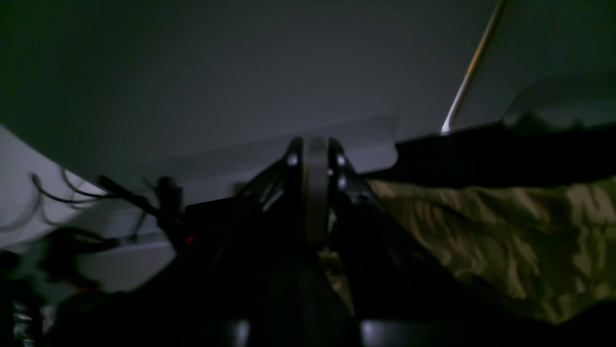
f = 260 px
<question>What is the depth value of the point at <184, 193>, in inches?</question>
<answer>approximately 20.9 in</answer>
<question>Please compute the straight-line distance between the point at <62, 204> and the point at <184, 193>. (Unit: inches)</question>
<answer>approximately 12.3 in</answer>
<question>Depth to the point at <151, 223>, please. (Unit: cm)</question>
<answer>approximately 54.1 cm</answer>
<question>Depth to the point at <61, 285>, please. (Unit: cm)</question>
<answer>approximately 48.9 cm</answer>
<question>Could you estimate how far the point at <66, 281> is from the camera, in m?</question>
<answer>approximately 0.492 m</answer>
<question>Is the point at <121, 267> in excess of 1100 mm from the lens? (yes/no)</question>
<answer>no</answer>
